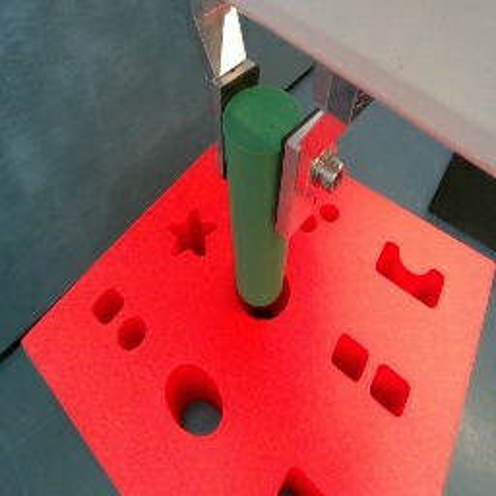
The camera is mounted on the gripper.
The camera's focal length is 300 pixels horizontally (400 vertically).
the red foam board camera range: 17.3 cm.
